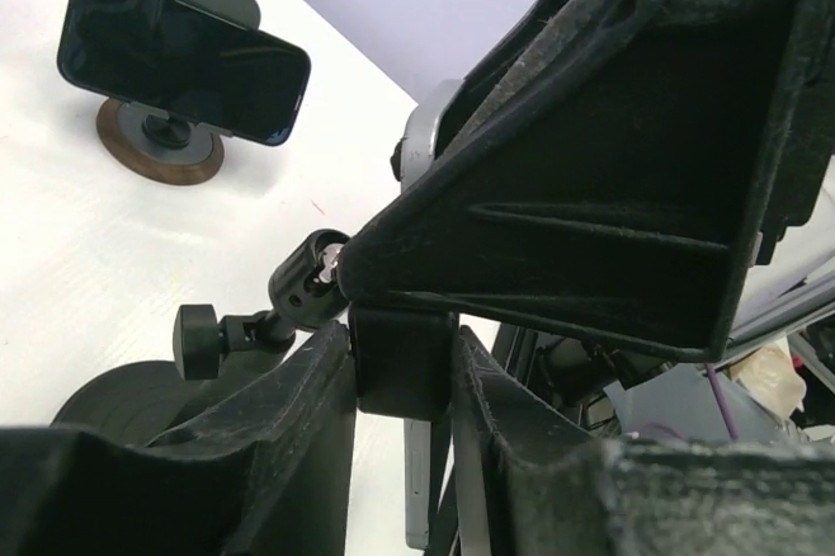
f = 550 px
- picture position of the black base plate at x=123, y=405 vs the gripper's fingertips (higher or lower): lower
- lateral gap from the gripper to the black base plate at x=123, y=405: 0.16 metres left
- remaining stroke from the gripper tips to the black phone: 0.24 metres
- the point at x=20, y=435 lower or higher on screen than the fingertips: lower
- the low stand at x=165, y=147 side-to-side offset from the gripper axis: 0.19 metres left
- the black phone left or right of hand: left
